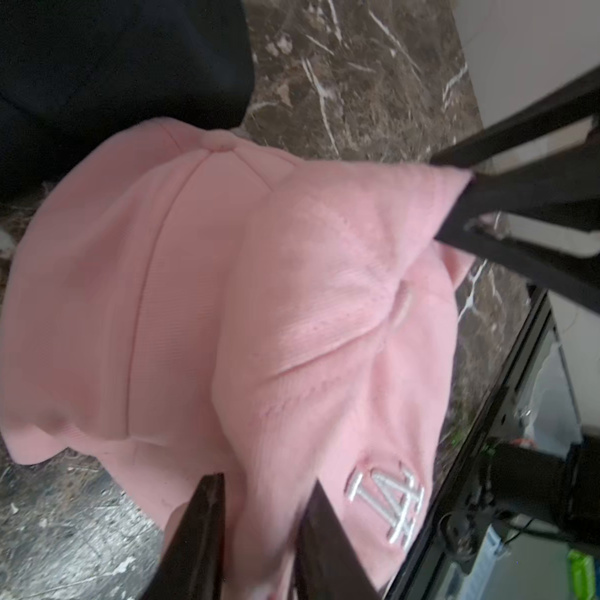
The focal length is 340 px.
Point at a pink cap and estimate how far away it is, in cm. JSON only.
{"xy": [196, 255], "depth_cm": 10.9}
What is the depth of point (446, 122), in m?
0.38
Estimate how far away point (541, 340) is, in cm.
49.8
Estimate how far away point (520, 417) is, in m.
0.42
